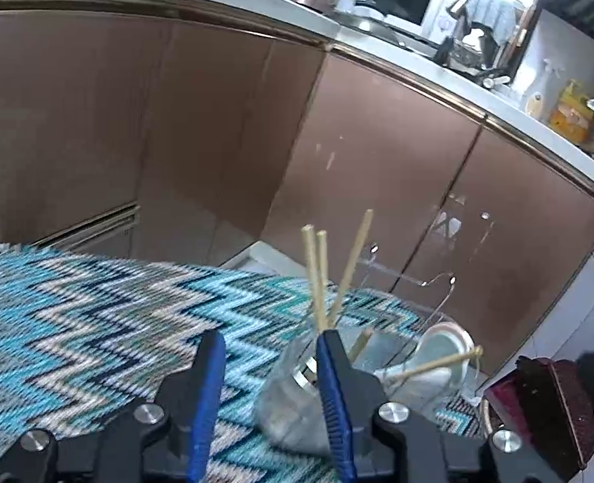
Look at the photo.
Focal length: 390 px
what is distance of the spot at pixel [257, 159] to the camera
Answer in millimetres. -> Depth: 932 millimeters.
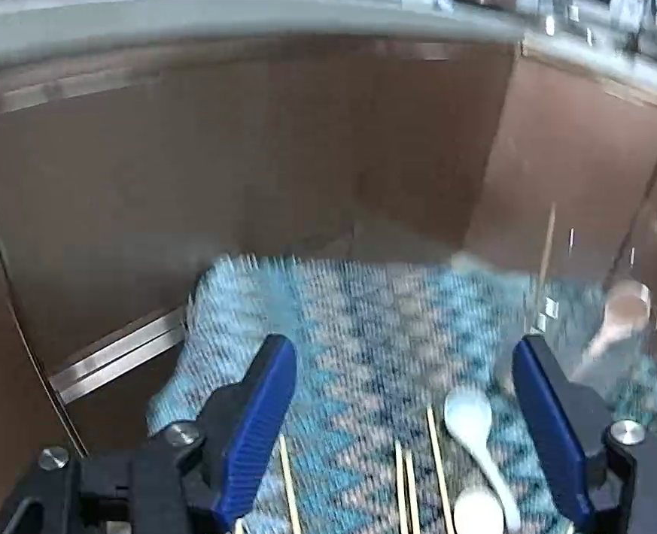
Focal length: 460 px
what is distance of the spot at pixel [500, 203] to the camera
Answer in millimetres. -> Depth: 1239 millimeters.
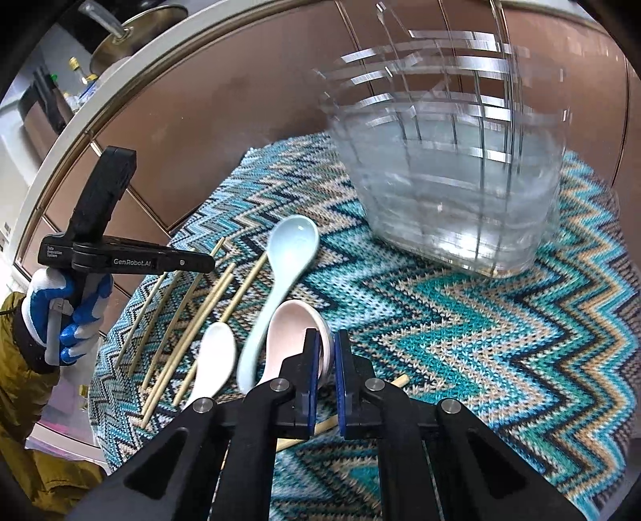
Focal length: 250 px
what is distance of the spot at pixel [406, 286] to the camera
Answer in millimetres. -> Depth: 163 millimeters.
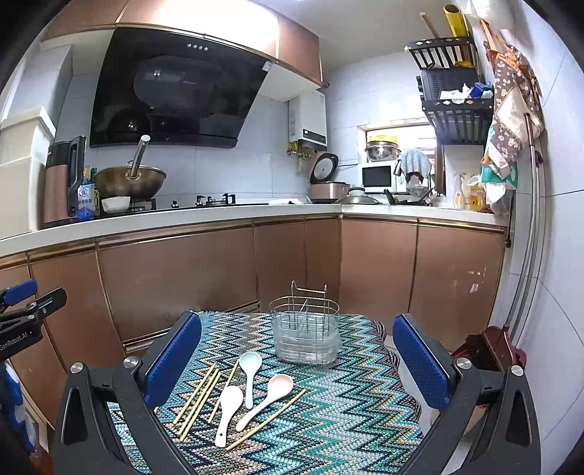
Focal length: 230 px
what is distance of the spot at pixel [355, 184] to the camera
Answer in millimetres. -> Depth: 1749 millimeters.
